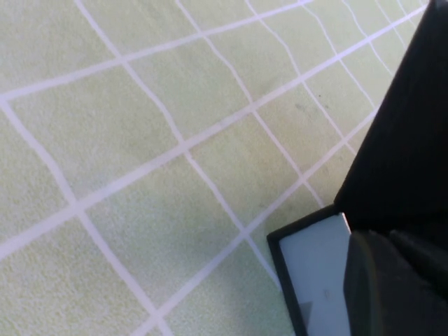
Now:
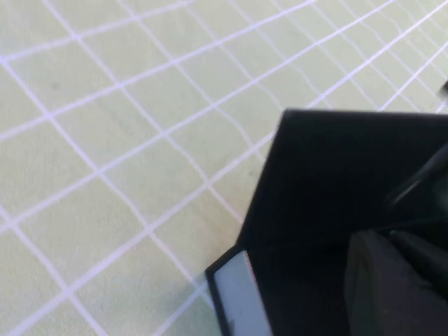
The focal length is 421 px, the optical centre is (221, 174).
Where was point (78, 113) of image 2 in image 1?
out of view
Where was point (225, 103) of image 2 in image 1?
[270, 19]
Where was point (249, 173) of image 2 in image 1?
[297, 106]
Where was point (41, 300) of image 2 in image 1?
[38, 214]
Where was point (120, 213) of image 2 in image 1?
[149, 118]
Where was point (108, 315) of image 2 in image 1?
[131, 248]
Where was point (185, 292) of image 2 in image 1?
[227, 233]
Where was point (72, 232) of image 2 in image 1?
[85, 129]
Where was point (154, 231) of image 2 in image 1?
[190, 150]
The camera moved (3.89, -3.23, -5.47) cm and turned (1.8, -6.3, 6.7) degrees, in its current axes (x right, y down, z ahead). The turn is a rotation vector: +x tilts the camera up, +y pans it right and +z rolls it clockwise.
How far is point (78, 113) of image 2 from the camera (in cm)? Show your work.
In image 1: out of view, so can't triangulate
Depth by eye ≈ 22.8 cm
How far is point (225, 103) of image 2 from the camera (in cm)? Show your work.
In image 1: (270, 19)
Lens distortion: small
Without the rotation = (270, 19) rotated by (-1.8, 6.3, -6.7) degrees = (299, 24)
Disparity in y = 24 - 103 = -79 px
Pixels from centre = 24 - 174 = -150 px
Depth = (focal length × move down - pixels from centre × move ahead) / disparity = (421 × (-3.23) - (-150) × (-5.47)) / (-79) = (-1359.83 - 820.5) / (-79) = -2180.33 / (-79) = 27.6 cm
